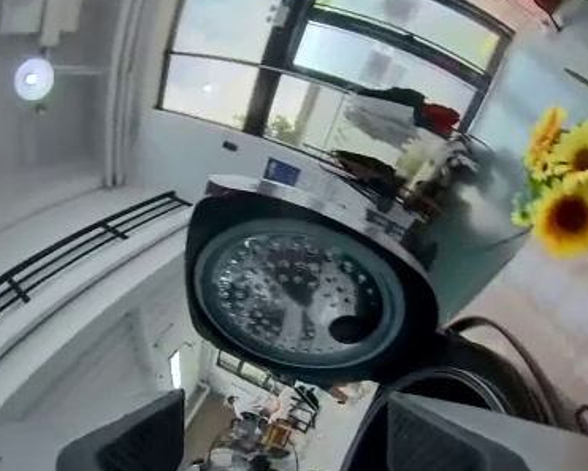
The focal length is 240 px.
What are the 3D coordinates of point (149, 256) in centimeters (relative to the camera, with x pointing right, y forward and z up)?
(-136.9, 206.2, -15.8)

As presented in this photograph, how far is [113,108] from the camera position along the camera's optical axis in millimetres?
2928

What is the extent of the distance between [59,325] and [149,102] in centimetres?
350.5

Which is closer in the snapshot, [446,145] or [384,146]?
[446,145]

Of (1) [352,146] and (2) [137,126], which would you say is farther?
(2) [137,126]

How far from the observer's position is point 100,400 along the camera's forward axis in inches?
72.36

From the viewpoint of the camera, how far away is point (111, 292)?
5.186 ft

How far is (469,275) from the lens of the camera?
5.017 feet

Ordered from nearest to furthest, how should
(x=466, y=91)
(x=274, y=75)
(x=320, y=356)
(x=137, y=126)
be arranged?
(x=320, y=356), (x=466, y=91), (x=274, y=75), (x=137, y=126)

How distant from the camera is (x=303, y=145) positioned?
310.2cm

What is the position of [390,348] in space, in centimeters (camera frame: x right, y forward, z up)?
(10.7, 23.2, -11.9)

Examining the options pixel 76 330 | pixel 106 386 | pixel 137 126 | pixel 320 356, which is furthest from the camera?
pixel 137 126

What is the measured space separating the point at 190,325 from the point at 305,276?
4349mm

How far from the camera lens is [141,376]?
2.631 metres

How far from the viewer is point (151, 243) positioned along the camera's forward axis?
2161 millimetres

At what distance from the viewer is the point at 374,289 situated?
210 mm

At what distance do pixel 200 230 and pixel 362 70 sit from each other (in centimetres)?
324.7

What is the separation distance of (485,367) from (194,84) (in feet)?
13.580

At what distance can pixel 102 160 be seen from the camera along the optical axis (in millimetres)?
3630

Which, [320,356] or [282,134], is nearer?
[320,356]

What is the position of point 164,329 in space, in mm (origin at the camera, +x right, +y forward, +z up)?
(-1810, 2876, -1247)

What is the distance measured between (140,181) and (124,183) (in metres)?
0.310

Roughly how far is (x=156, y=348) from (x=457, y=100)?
4898 millimetres
